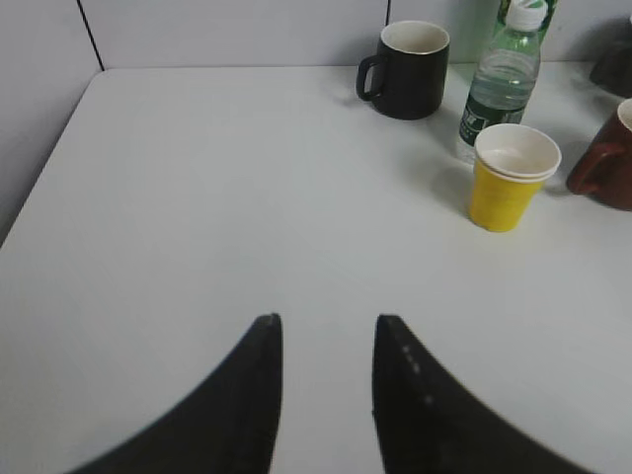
From this vantage point, how far off is the spot at pixel <418, 62>? [centimeters] Leave out the unit. -> 54.8
Work out how far the spot at pixel <66, 325> is from the camera's viewpoint. [centimeters] Leave out the unit. -> 39.4
From the camera's point of view, which is nearer: the spot at pixel <235, 113> or the spot at pixel <314, 325>? -> spot at pixel <314, 325>
Tell me the distance from the viewpoint to the spot at pixel <181, 160>. [centimeters] Leave out the unit. -> 54.0
Quick one: depth of the spot at pixel <429, 144>? [centimeters] Leave out the unit. -> 56.2
